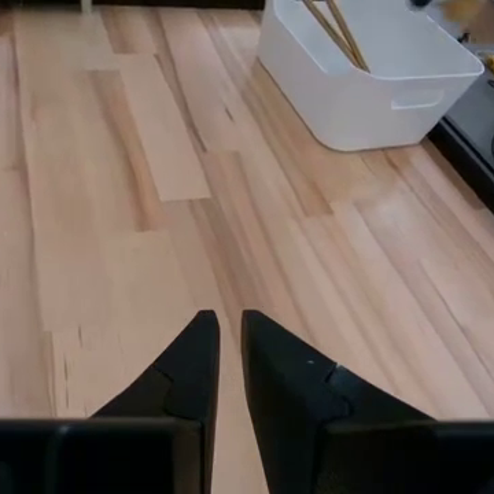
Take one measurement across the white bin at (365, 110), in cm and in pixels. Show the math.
Physical size ~ 18.6 cm
Edges: (271, 75), (479, 75)
Size in pixels = 479 - 271 = 208 px
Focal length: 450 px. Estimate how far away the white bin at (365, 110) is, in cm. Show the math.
Depth = focal length * physical size / size in pixels = 450 * 18.6 / 208 = 40.2 cm
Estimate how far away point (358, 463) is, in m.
0.05
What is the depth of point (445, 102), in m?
0.39
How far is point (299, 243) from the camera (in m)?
0.33
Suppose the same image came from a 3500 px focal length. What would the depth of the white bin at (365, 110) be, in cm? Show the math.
Depth = focal length * physical size / size in pixels = 3500 * 18.6 / 208 = 313.0 cm
